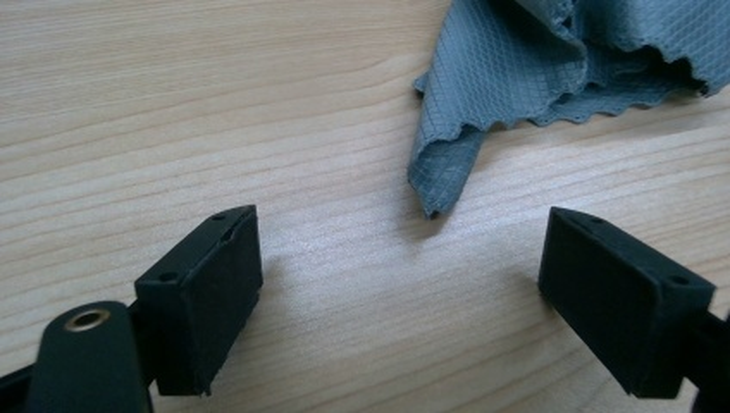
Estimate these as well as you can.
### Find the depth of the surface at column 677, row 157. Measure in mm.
roughly 121 mm

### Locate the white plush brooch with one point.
not in view

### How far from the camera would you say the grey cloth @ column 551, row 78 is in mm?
roughly 121 mm

